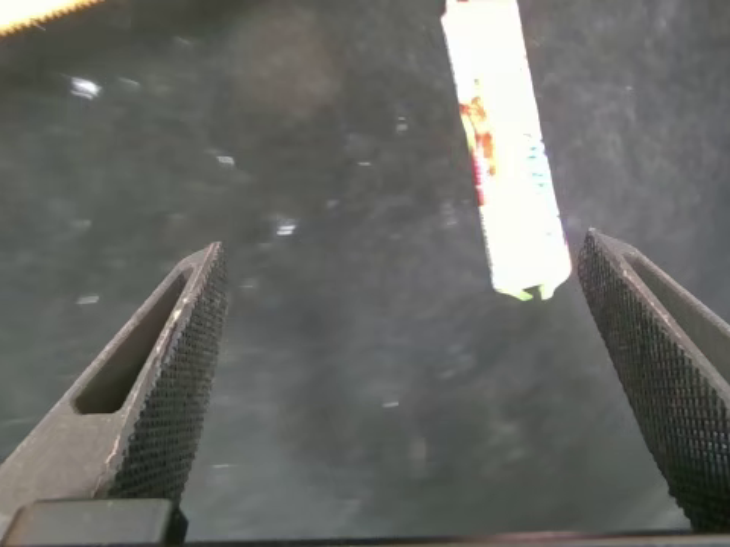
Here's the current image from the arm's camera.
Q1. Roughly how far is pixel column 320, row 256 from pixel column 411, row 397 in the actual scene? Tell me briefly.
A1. Close to 7.4cm.

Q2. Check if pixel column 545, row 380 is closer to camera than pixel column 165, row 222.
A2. No

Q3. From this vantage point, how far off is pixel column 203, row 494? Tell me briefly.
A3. I'd say 19.2cm.

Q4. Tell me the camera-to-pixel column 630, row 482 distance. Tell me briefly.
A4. I'd estimate 24.6cm.

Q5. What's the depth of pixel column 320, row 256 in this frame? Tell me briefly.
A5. Maybe 20.7cm.

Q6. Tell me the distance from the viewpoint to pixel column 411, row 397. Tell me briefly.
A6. Depth: 21.6cm.

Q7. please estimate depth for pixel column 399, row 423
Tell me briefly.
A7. Depth: 21.5cm.

